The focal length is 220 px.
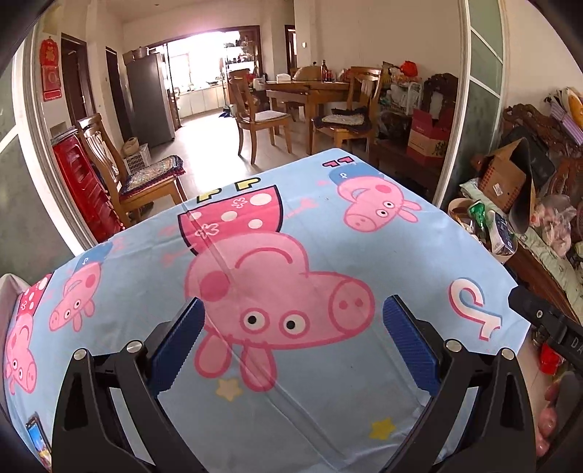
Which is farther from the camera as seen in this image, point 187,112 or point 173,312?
point 187,112

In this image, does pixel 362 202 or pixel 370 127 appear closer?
pixel 362 202

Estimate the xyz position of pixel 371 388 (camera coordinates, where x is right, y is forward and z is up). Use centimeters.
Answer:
(8.2, 18.7, -15.7)

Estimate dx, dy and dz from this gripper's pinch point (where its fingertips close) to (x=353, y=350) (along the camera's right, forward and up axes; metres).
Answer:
(0.066, 0.090, -0.088)

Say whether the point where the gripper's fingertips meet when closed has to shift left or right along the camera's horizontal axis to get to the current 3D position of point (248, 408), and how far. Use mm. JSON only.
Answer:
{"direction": "left", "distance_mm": 45}

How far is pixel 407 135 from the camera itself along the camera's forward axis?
1.547 meters

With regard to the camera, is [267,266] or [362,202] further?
[362,202]

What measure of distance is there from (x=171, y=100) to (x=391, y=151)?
14.981ft

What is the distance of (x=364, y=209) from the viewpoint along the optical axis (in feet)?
1.279

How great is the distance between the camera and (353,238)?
34.0 centimetres

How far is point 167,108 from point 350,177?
14.033 feet

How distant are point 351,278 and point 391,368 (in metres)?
0.129

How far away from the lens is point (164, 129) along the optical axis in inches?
128.80

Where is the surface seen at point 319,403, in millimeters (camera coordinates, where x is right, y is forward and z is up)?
(26, 181, -165)

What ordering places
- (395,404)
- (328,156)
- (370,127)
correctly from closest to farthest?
(395,404) → (328,156) → (370,127)

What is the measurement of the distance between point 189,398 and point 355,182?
18.71 inches

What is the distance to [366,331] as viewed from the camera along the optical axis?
0.772 ft

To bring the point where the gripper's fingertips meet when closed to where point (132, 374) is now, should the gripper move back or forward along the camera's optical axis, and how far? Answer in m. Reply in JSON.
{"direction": "back", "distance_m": 0.083}

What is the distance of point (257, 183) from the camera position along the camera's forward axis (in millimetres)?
480

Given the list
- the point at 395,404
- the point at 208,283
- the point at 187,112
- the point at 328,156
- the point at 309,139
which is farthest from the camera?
the point at 187,112

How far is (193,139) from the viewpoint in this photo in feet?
10.596

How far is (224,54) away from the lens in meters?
3.608

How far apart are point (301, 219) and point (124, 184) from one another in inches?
56.08

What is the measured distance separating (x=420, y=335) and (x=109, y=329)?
369 millimetres

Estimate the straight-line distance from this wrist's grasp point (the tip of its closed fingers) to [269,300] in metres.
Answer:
0.149

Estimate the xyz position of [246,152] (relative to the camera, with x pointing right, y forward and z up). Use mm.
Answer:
(-555, 2492, 1031)

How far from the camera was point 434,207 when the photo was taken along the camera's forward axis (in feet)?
1.252
